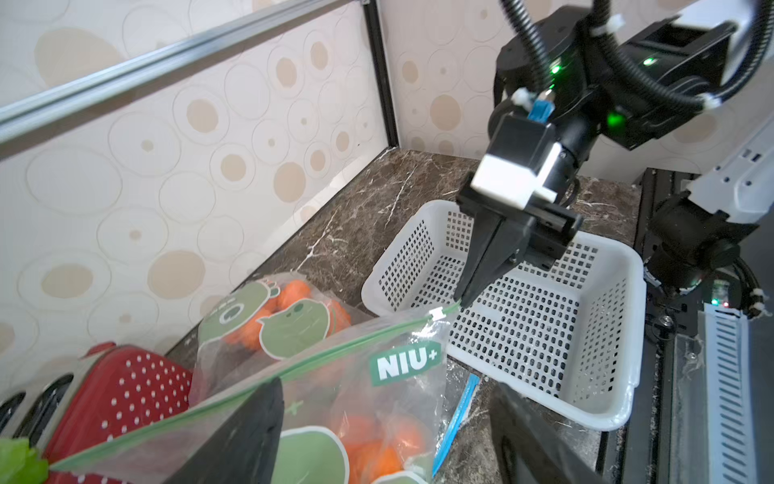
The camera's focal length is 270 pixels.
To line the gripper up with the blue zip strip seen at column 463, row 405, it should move 4.6 inches to the right and 11.6 inches down.
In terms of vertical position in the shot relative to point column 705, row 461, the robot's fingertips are further up.
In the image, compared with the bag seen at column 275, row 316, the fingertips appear lower.
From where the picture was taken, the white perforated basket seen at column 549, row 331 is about 17.2 inches away.
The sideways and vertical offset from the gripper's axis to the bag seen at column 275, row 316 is 7.2 inches to the left and 8.9 inches down.
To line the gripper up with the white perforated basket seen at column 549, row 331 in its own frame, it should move 10.5 inches to the right and 9.1 inches down.
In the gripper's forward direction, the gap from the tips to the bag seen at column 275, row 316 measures 11.5 inches.
